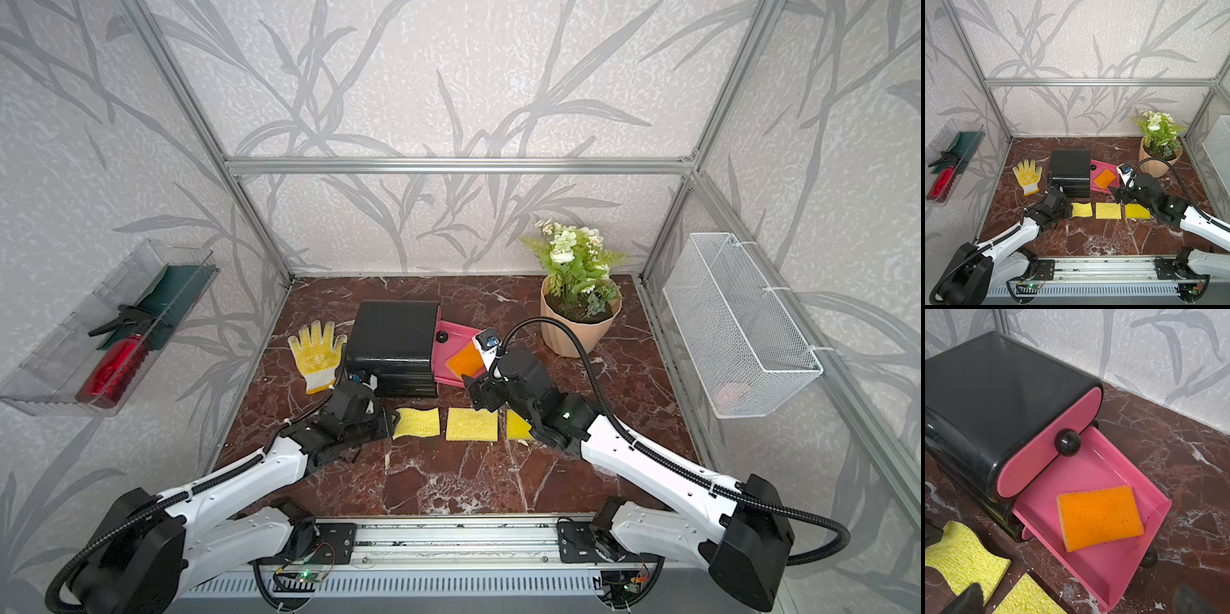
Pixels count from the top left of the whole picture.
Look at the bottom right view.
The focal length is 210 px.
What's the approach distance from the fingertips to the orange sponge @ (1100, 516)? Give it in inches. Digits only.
6.6
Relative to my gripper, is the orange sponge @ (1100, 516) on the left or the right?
right
